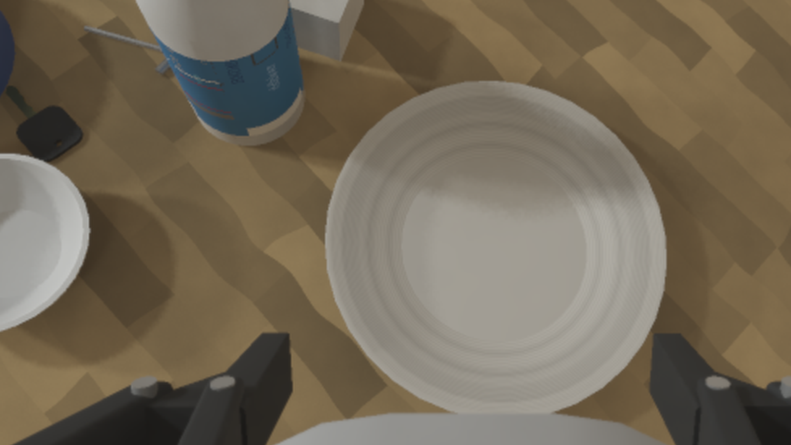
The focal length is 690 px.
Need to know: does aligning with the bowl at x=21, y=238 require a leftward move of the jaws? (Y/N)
Y

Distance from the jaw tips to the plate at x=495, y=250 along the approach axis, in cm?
24.3 cm forward.

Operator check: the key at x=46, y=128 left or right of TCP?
Hmm, left.

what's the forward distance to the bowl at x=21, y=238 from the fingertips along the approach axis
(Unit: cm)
The bowl at x=21, y=238 is 20.8 cm ahead.

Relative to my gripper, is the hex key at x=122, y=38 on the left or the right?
That's left.

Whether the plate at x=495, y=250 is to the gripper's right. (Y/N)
Y

